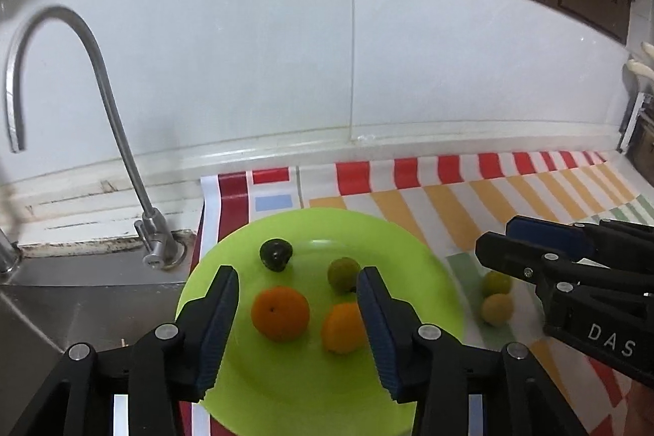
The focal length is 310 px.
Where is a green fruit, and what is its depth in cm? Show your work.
Location: (341, 274)
Opposite edges: (338, 292), (347, 257)
Size in pixels = sqrt((347 - 338)**2 + (292 - 257)**2) = 36 px
True size ~ 3.0 cm
Depth = focal length * true size / size in pixels = 310 * 3.0 / 36 = 25.8 cm
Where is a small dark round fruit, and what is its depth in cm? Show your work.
Location: (277, 252)
Opposite edges: (267, 268), (282, 239)
Size in pixels = sqrt((282 - 267)**2 + (268 - 239)**2) = 33 px
True size ~ 2.8 cm
Depth = focal length * true size / size in pixels = 310 * 2.8 / 33 = 26.3 cm
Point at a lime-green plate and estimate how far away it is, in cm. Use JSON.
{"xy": [296, 397], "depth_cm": 17.4}
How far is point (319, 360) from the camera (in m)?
0.197
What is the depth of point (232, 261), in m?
0.259
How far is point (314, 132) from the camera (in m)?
0.348
